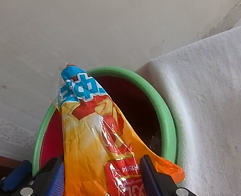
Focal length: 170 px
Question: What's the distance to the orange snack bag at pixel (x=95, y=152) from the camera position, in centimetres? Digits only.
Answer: 10.6

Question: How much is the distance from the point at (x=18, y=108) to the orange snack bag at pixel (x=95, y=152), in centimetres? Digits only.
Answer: 40.7

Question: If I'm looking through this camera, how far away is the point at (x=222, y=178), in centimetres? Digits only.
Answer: 15.5

